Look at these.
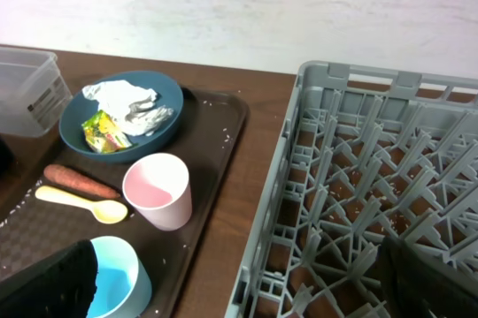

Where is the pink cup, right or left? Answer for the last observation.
Left.
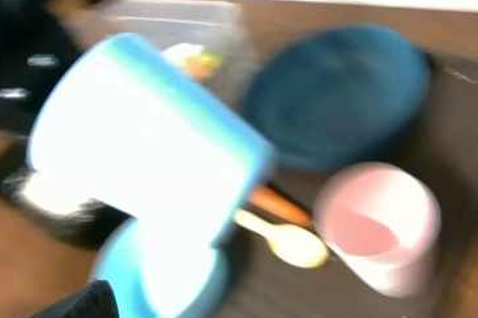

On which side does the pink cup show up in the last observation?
Right.
